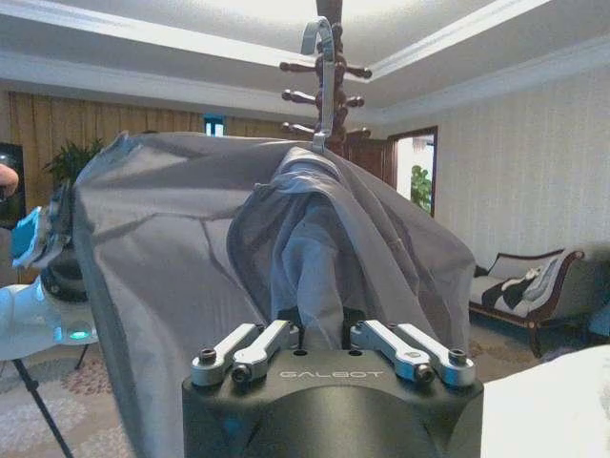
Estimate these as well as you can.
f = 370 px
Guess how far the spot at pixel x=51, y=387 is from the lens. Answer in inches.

approx. 87.7 inches

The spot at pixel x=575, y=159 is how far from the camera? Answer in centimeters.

approx. 324.7 centimeters

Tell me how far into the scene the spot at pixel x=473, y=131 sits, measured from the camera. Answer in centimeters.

approx. 415.1 centimeters

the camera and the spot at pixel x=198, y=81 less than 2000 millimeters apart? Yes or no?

no

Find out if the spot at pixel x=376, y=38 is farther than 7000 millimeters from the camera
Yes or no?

no

